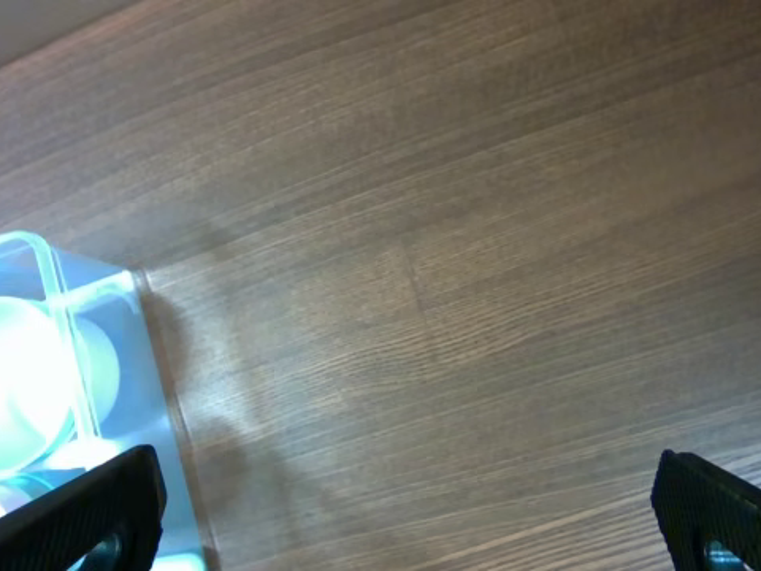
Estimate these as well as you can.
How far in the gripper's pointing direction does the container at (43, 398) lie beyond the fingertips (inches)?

About 9.6 inches

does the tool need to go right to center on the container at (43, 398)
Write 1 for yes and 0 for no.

0

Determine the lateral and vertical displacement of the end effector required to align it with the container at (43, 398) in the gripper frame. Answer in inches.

Left: 11.5 inches; down: 6.8 inches

